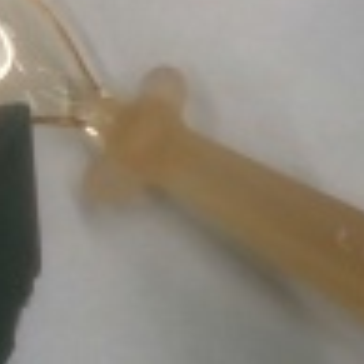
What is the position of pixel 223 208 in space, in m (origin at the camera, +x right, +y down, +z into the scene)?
(0.008, 0.004, 0.145)

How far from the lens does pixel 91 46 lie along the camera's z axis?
0.158m

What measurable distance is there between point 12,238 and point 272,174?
2.47 inches

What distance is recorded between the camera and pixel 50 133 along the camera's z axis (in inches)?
6.07

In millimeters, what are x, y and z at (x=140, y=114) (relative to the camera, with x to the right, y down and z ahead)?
(-7, -12, 144)

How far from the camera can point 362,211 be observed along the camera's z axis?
14.2 cm

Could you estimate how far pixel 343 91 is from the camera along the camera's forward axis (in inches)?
6.27

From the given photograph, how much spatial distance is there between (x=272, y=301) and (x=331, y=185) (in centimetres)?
2.5

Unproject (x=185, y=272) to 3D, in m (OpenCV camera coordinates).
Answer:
(0.001, 0.016, 0.151)

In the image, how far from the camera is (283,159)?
0.155m

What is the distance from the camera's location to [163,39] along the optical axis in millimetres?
159

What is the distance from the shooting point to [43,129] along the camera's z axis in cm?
15.4

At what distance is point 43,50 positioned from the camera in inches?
6.18

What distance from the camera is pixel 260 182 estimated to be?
0.143m
